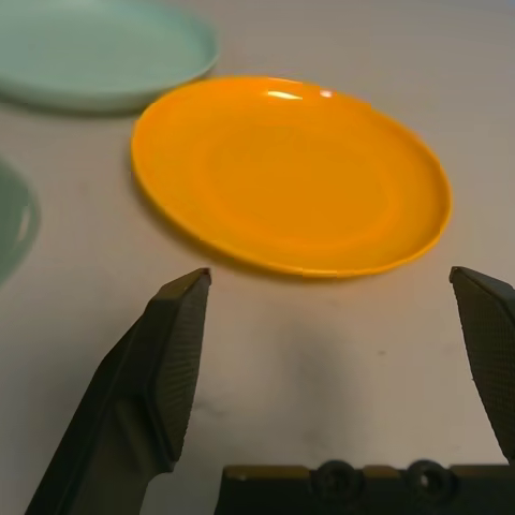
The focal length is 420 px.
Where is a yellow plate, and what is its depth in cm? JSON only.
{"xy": [289, 171], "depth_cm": 26.9}
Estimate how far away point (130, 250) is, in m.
0.211
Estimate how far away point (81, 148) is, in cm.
25.2
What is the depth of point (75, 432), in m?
0.072
